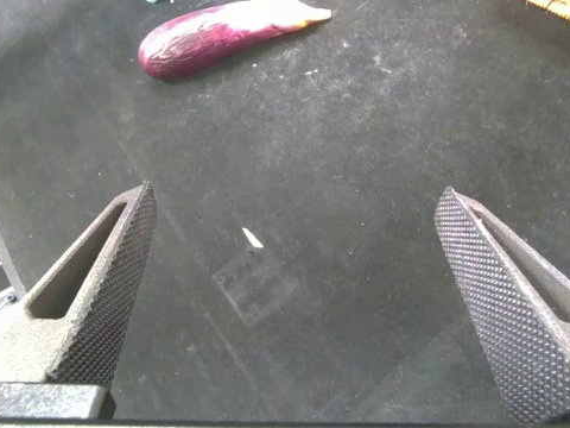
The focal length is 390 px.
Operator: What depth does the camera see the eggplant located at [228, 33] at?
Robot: 32.7 cm
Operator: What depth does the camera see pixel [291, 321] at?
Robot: 26.8 cm
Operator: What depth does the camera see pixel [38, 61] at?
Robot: 42.4 cm
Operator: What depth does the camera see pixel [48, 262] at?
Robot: 33.9 cm
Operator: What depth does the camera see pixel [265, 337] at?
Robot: 26.9 cm
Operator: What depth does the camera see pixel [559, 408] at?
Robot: 7.9 cm
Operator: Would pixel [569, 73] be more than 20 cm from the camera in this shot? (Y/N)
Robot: Y
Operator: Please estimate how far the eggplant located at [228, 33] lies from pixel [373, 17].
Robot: 12.3 cm
